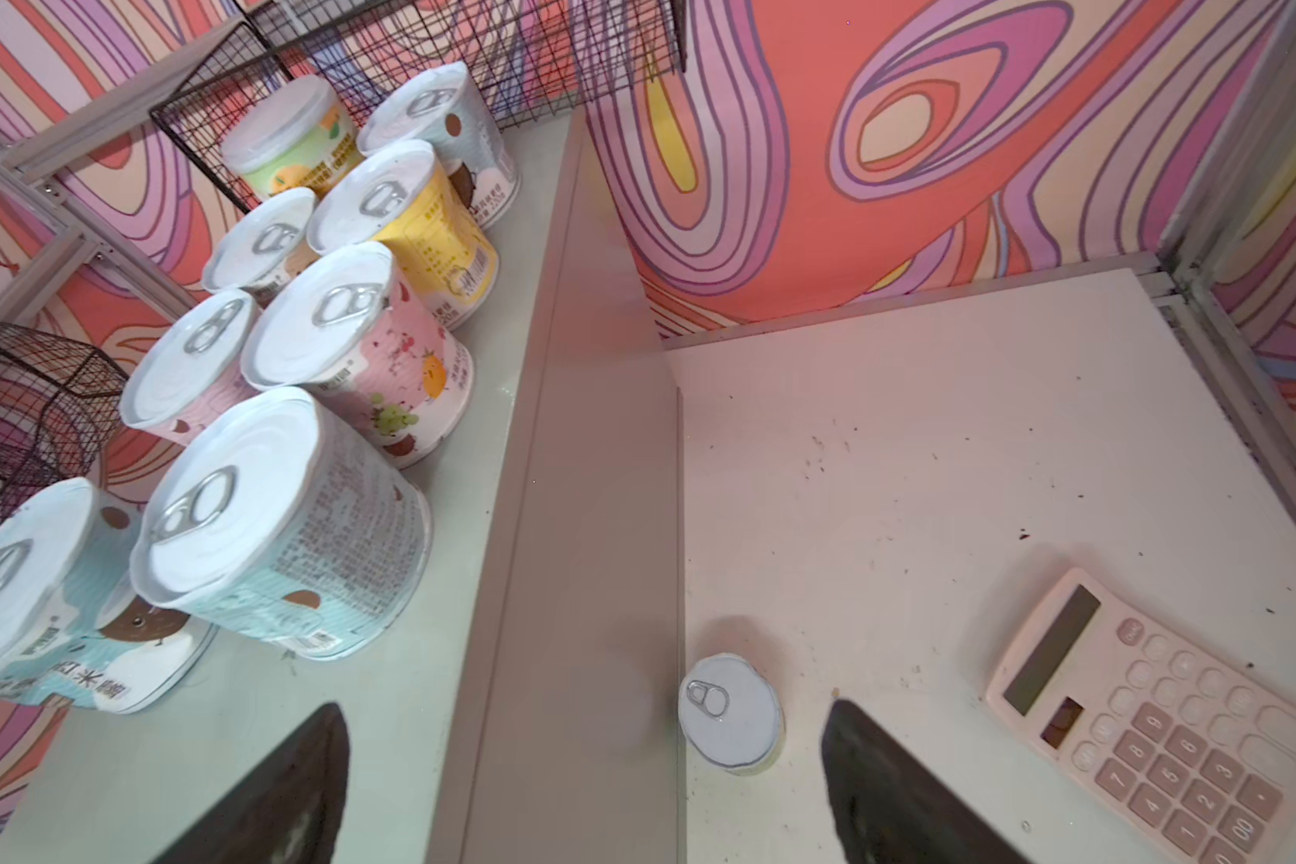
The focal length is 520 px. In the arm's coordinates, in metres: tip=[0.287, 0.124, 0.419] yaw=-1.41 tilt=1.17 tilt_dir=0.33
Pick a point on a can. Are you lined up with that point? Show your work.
Can: at (283, 543)
Where the gripper would land if lowered straight down: (776, 834)
Gap right in the image ≈ -0.091 m
Gap up in the image ≈ 0.054 m
Image right, in the arm's axes = (cos(yaw), sin(yaw)) = (cos(-1.41), sin(-1.41)) = (0.160, -0.987)
Image up, in the arm's axes = (-sin(yaw), cos(yaw)) = (0.987, 0.160)
Move = gap right * image right + gap up * image up = -0.091 * (0.160, -0.987) + 0.054 * (0.987, 0.160) = (0.039, 0.098) m
Target = tip + move = (0.287, 0.124) + (0.039, 0.098) = (0.326, 0.222) m
Distance to move = sqrt(0.039^2 + 0.098^2) = 0.105 m
Lined up (within 0.02 m)? 0.105 >= 0.02, so no
